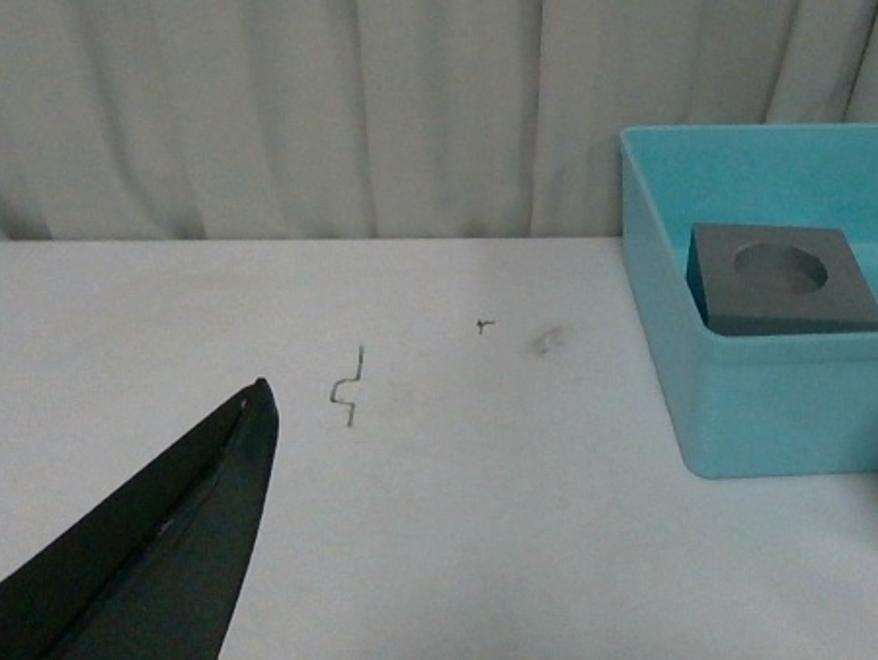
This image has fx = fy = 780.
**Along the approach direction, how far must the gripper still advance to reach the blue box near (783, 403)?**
That'd be 21 cm.

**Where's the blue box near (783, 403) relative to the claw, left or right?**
It's right for the blue box near (783, 403).

